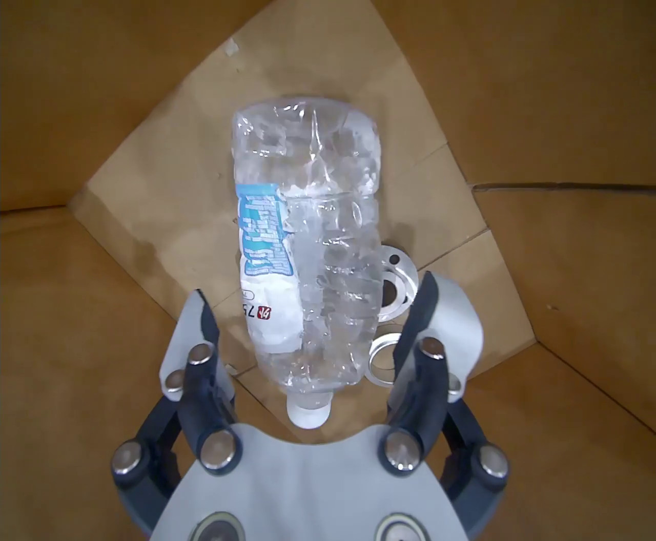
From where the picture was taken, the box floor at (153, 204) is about 15.9cm away.
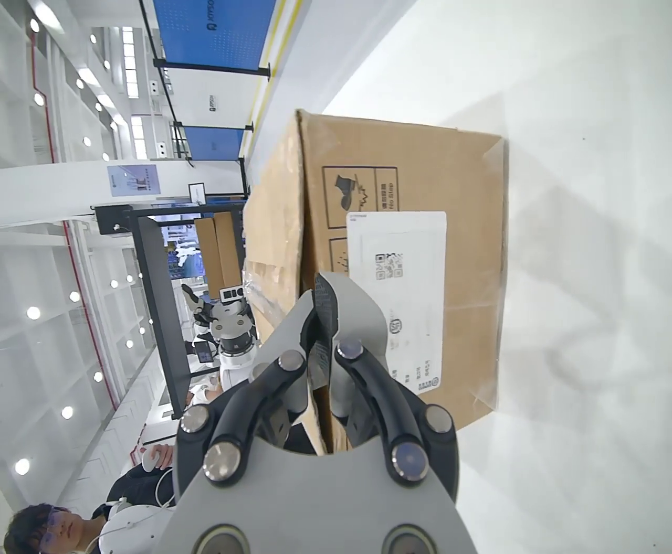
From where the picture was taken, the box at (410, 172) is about 15.0cm away.
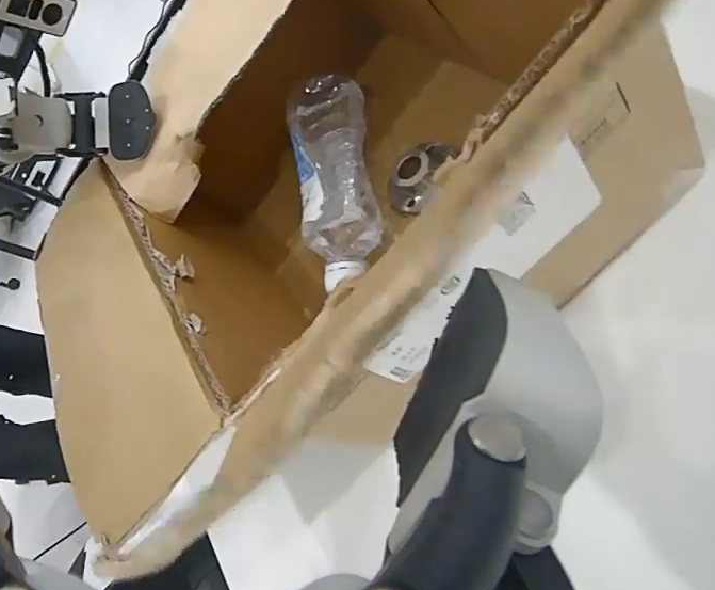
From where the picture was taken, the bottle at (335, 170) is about 40.3cm away.
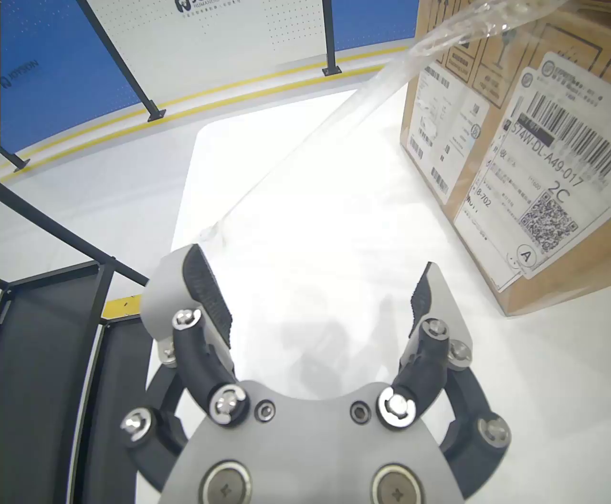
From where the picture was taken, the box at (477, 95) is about 14.5cm away.
